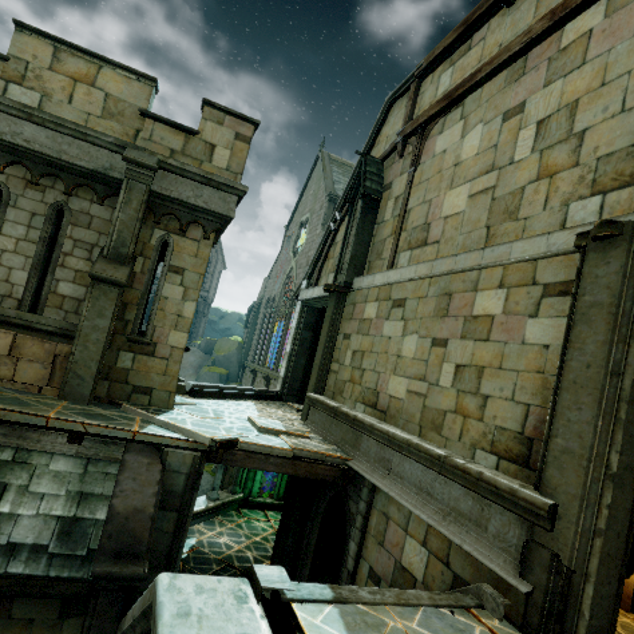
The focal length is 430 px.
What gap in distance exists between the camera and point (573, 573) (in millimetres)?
4276

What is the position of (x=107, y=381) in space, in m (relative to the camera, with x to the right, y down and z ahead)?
(-4.22, 1.31, 8.41)

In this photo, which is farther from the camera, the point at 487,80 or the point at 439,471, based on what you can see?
the point at 487,80

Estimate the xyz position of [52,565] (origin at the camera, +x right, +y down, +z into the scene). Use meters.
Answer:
(-3.57, 3.35, 5.55)

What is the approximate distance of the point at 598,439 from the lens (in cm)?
444

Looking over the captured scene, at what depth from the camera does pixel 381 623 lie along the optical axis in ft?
12.9

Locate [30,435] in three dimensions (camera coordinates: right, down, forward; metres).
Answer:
(-4.49, 1.85, 6.46)

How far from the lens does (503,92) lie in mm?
8413

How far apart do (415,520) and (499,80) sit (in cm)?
823

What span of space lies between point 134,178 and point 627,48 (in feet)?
27.0

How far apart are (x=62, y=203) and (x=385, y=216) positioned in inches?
304

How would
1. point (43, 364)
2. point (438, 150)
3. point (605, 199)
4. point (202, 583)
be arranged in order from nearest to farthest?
point (202, 583)
point (605, 199)
point (43, 364)
point (438, 150)

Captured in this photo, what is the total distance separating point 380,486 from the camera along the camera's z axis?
7.15m

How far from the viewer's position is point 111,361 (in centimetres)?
848

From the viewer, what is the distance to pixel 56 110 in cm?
806

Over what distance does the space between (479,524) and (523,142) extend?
615 centimetres

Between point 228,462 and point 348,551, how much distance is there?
2652 mm

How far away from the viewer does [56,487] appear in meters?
6.18

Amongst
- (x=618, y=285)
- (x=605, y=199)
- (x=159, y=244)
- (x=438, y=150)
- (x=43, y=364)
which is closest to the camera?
(x=618, y=285)

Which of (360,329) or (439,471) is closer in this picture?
(439,471)

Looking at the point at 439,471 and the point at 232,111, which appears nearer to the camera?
the point at 439,471

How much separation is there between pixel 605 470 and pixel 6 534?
7.33m

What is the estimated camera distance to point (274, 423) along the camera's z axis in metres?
9.64
